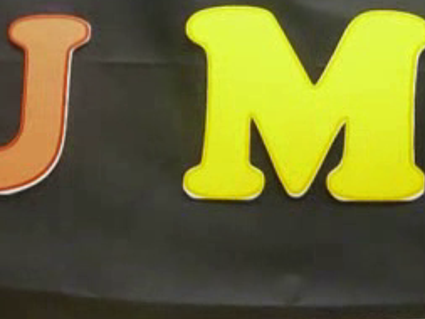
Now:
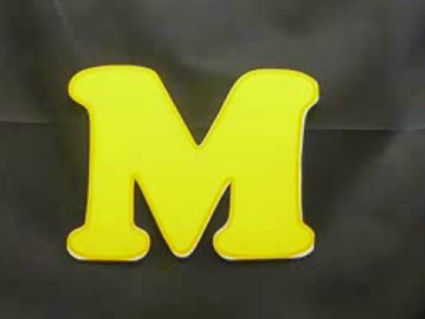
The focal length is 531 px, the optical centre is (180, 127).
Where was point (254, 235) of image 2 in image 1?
[367, 177]
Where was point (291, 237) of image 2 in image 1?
[403, 179]
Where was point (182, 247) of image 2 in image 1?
[296, 187]
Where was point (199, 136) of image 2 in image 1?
[314, 76]
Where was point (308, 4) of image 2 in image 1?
out of view
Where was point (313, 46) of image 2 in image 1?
out of view
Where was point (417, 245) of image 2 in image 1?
out of view
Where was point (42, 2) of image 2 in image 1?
out of view
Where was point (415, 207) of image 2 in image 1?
out of view
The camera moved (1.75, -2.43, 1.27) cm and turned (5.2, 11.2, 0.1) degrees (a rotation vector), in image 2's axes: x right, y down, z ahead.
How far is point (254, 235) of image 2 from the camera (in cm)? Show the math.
Match in image 1: (367, 177)
Lens distortion: too large to triangulate
Estimated depth ≈ 68.5 cm
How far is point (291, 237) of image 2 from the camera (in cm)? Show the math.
Match in image 1: (403, 179)
Lens distortion: too large to triangulate
Estimated depth ≈ 69.3 cm
